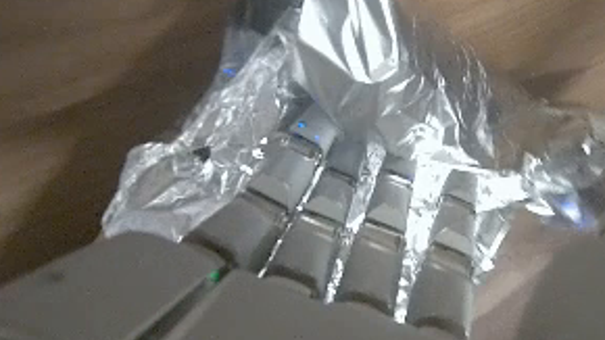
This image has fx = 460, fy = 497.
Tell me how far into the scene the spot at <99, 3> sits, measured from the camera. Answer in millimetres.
Around 142 mm

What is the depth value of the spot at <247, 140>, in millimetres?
Around 134 mm

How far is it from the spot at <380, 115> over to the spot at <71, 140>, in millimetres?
Around 109 mm

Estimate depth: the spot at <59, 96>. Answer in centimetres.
Around 16.2 cm

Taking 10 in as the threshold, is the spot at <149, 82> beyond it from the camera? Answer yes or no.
No

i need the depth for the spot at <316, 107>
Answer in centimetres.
Around 13.4 cm

